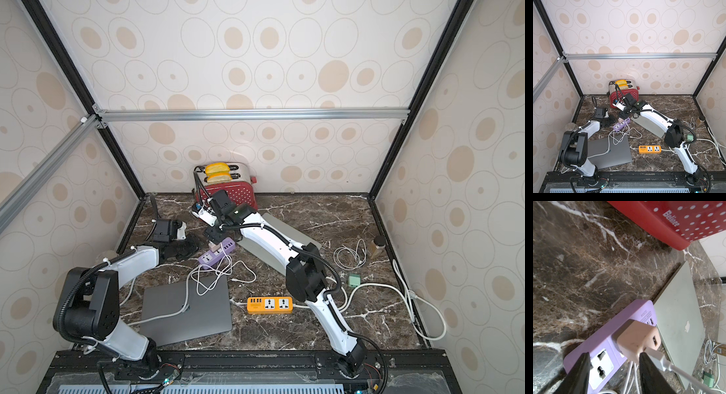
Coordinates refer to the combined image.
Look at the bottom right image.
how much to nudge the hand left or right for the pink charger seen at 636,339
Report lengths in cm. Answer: Best guess: 2.5 cm right.
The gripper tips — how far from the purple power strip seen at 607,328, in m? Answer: approx 0.060 m
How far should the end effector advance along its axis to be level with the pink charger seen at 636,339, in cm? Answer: That'd be 2.5 cm.
